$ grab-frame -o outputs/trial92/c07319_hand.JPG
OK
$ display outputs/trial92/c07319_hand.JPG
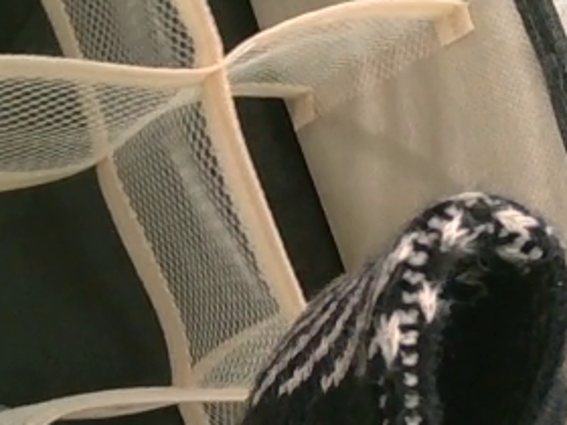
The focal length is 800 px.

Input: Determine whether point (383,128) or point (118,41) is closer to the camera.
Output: point (118,41)
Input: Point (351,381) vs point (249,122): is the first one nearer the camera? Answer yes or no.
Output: yes
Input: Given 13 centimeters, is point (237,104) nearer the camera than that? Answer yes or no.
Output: no
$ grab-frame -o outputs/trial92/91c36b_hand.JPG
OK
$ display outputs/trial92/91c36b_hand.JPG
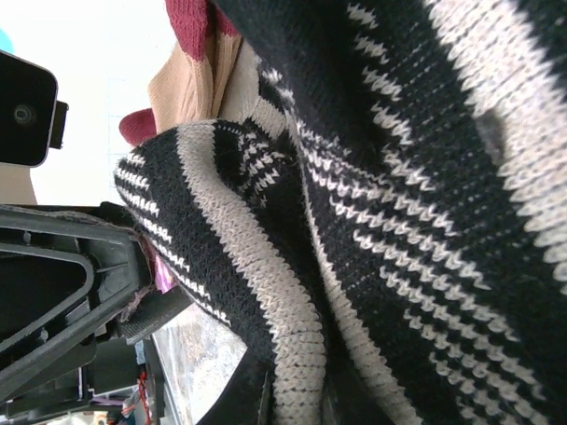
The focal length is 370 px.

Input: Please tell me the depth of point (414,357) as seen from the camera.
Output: around 6.5 centimeters
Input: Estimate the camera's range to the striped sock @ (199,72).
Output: around 13.9 centimeters
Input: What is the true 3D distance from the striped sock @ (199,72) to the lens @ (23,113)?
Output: around 7.9 centimeters
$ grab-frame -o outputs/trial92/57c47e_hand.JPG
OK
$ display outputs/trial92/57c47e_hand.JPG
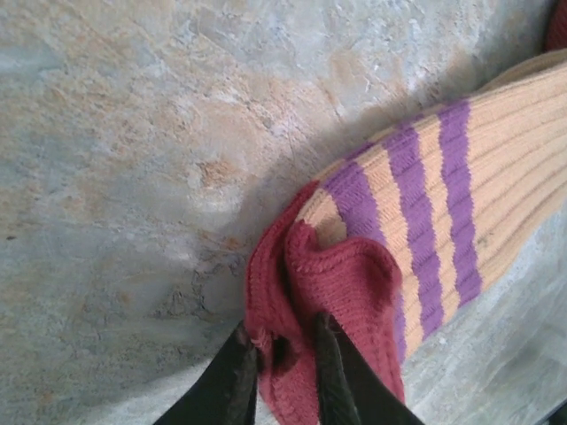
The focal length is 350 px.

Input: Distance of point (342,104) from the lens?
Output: around 9.4 centimeters
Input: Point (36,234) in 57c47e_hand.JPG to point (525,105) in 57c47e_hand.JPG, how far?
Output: around 14.8 centimeters
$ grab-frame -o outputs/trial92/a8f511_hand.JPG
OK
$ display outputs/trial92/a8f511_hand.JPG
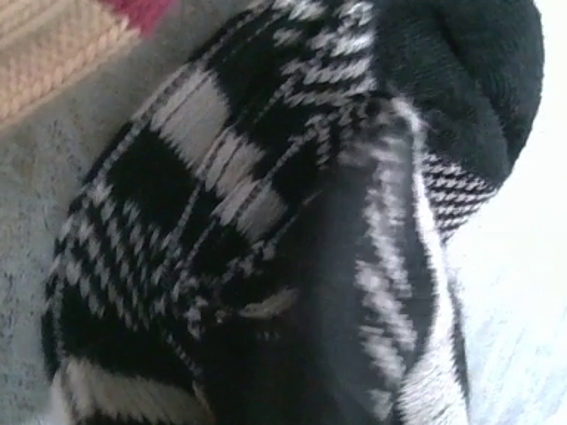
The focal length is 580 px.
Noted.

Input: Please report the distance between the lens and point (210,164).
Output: around 8.6 centimeters
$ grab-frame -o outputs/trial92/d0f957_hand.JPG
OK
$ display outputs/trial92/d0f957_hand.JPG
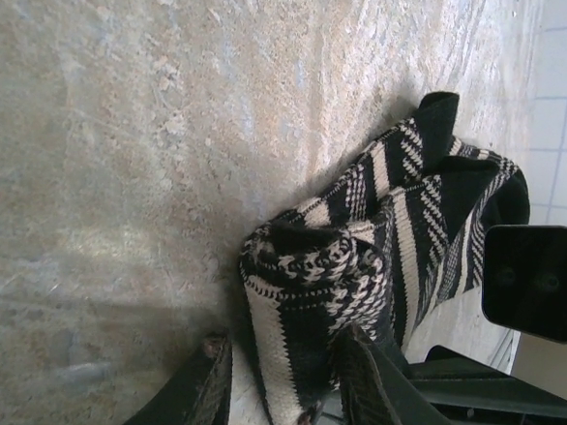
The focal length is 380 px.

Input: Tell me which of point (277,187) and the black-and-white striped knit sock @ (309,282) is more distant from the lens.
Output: point (277,187)
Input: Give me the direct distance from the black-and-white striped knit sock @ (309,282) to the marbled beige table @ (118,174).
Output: around 4.6 centimeters
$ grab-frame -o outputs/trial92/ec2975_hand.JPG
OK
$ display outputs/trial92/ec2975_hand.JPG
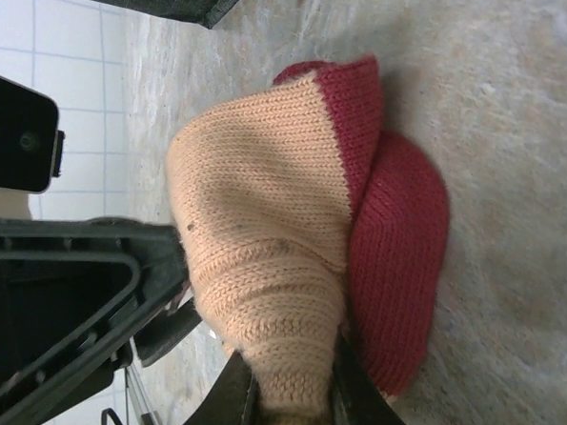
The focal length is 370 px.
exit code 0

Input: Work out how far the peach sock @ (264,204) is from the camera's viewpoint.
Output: around 9.2 centimeters
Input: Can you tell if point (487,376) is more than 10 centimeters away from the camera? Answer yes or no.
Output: no
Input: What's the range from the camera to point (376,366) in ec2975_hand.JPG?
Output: around 9.4 centimeters
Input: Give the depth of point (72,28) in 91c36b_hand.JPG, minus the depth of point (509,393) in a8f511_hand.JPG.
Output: 38.0 centimeters
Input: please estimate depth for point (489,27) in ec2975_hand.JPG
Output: around 7.5 centimeters
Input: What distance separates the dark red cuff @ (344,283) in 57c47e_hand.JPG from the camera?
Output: around 9.1 centimeters
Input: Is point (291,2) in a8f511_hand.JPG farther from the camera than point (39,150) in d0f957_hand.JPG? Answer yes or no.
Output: yes
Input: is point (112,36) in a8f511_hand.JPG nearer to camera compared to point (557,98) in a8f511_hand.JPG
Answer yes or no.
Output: yes
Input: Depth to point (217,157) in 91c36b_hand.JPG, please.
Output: around 9.1 centimeters
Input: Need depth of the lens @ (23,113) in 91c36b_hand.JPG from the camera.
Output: around 15.1 centimeters
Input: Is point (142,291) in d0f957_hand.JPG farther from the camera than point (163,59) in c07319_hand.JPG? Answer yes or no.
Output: no
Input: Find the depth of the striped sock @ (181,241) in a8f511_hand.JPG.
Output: around 8.4 centimeters
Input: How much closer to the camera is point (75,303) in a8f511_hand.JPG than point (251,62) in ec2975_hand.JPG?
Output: 9.2 centimeters
